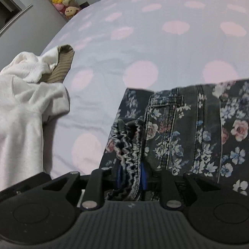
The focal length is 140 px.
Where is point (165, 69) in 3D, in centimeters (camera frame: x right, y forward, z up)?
(6.6, 21.6, 9.0)

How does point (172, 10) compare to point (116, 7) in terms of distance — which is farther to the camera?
point (116, 7)

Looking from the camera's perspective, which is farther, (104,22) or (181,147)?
(104,22)

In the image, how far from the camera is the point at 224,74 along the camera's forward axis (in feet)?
0.558

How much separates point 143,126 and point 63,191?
12.8 centimetres

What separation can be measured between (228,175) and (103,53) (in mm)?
336

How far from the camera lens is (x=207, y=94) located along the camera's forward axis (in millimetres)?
147

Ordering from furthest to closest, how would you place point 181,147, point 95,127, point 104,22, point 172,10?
point 104,22, point 172,10, point 95,127, point 181,147

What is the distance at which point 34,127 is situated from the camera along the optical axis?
0.840ft

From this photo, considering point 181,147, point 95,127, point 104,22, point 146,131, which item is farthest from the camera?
point 104,22

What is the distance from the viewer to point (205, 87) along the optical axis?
0.152m

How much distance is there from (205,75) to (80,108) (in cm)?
22.3

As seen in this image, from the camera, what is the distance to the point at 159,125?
16.6cm

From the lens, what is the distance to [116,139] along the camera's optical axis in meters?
0.147

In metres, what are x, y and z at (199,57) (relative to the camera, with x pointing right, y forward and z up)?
(0.125, 0.200, 0.116)

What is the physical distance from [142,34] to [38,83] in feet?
0.966

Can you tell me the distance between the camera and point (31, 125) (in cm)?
25.3

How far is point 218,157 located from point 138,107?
0.120 metres

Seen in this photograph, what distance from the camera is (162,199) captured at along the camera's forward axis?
5.9cm

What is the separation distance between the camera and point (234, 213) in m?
0.038

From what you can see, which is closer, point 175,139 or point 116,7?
point 175,139

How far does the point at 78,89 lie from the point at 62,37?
18.78 inches

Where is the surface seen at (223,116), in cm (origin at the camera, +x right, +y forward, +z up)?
(10.5, 12.5, 0.9)
